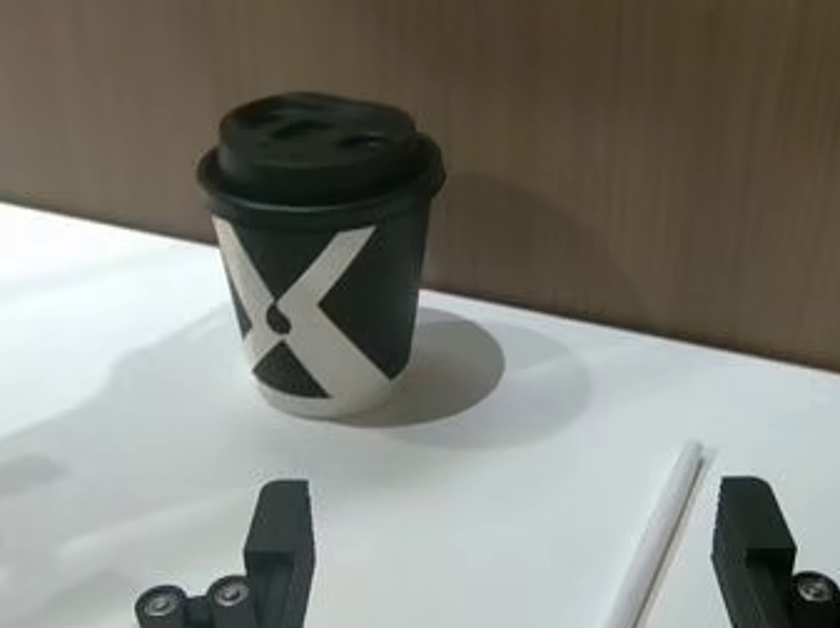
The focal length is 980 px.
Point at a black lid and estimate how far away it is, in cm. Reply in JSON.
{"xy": [290, 150], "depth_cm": 34.1}
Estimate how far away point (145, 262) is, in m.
0.500
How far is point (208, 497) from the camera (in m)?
0.344
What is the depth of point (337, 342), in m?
0.361
